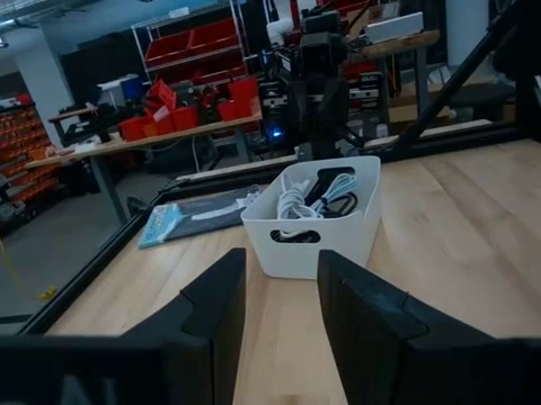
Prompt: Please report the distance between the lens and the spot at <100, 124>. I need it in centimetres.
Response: Estimated at 301.8 centimetres.

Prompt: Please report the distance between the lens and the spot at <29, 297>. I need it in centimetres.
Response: Estimated at 249.7 centimetres.

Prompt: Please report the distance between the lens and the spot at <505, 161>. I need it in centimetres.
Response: Estimated at 61.8 centimetres.

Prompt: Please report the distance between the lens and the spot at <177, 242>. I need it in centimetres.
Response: Estimated at 60.2 centimetres.

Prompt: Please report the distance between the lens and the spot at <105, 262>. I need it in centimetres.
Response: Estimated at 57.9 centimetres.

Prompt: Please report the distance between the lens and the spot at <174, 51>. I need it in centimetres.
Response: Estimated at 523.7 centimetres.

